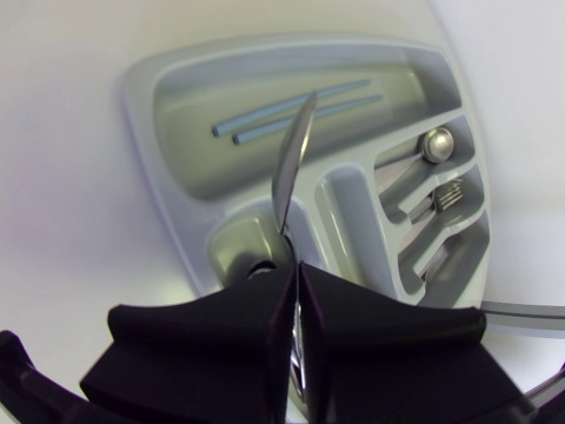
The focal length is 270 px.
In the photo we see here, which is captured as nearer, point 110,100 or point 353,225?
point 110,100

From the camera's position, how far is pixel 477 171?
28.3cm

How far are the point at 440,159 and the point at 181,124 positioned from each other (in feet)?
0.963

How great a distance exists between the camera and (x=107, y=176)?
0.128m

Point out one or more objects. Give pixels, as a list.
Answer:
- silver utensil (291, 166)

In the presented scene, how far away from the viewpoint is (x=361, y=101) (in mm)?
235

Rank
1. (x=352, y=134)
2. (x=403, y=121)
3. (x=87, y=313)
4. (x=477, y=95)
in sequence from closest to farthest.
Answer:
(x=87, y=313) < (x=352, y=134) < (x=403, y=121) < (x=477, y=95)

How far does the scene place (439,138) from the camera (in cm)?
28.2

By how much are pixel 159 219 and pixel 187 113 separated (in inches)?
2.62

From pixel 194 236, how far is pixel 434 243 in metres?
0.250

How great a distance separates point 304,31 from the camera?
0.671ft

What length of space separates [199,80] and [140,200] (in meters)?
0.077

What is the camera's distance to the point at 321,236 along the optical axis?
5.98 inches

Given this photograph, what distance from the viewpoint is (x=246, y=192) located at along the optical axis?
0.133 meters

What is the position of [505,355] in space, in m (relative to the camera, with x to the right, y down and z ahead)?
(0.789, 0.541, 0.608)

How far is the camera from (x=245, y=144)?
17.2cm

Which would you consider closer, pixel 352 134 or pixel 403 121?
pixel 352 134

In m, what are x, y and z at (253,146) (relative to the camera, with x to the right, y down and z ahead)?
(-0.020, -0.044, 0.175)
